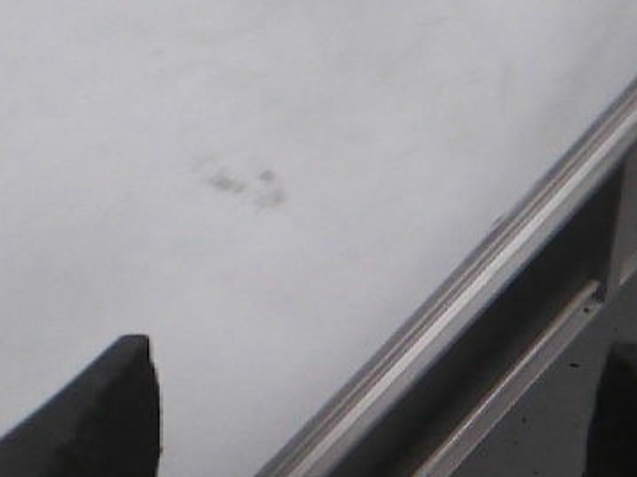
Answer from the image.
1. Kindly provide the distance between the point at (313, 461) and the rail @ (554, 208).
12.3cm
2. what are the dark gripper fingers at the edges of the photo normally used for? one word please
grasping
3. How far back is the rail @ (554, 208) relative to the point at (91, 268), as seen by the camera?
6.5cm
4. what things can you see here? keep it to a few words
pale smudged surface, metal rails, dark gripper fingers
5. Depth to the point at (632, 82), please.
31.8cm
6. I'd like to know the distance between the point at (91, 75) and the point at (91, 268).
5.4cm
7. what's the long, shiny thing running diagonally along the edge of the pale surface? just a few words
a metal rail or edge trim
